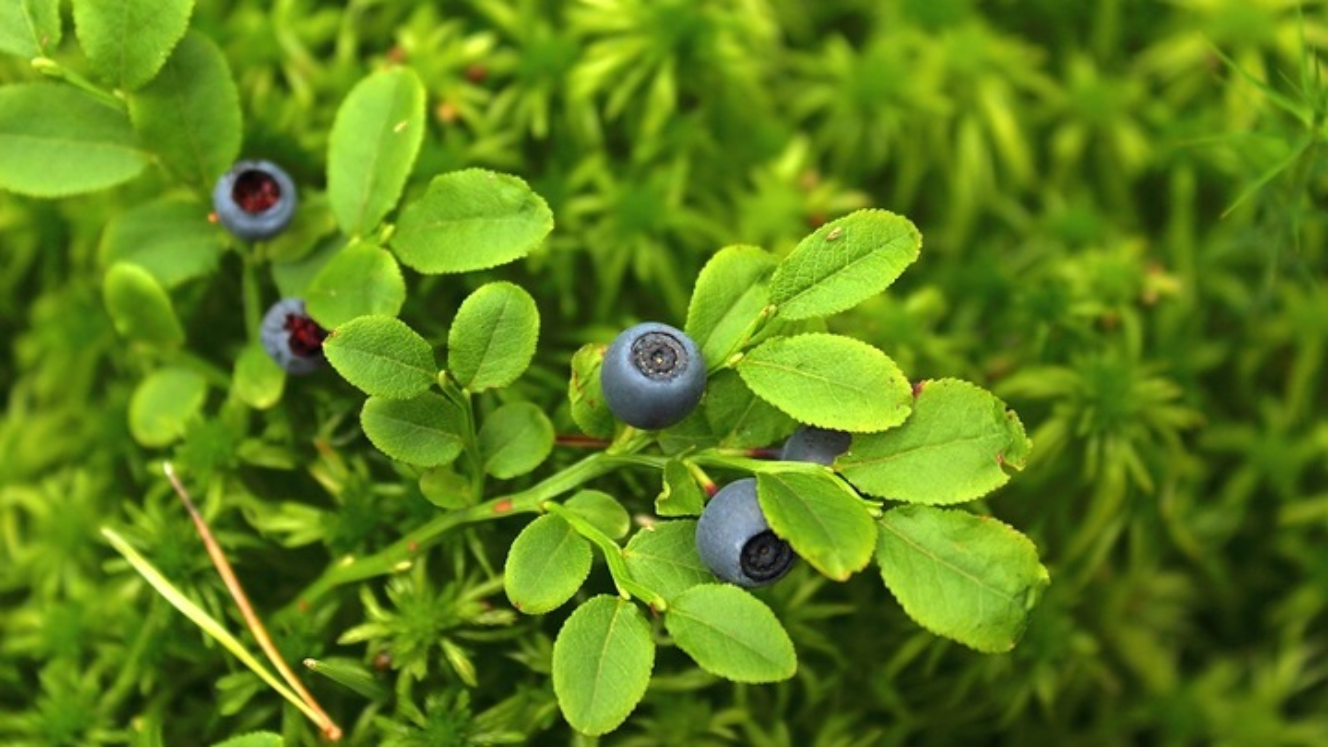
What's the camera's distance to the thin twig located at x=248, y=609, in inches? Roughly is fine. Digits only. 7
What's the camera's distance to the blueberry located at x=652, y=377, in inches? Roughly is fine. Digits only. 6
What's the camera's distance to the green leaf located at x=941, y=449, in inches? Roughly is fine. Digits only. 6
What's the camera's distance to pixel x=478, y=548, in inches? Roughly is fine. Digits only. 7
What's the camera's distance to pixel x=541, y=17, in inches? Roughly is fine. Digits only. 8
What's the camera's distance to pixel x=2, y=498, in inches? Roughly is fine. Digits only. 8
